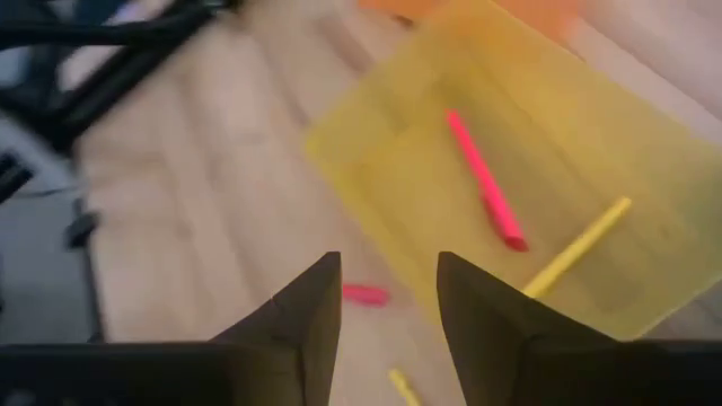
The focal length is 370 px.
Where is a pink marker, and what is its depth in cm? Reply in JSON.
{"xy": [508, 227], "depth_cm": 27.7}
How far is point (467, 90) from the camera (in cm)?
33.5
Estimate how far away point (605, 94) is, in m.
0.289
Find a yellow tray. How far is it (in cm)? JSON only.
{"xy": [582, 148], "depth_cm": 28.4}
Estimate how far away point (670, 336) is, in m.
0.234
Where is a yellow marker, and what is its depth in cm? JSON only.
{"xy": [565, 259], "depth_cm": 26.4}
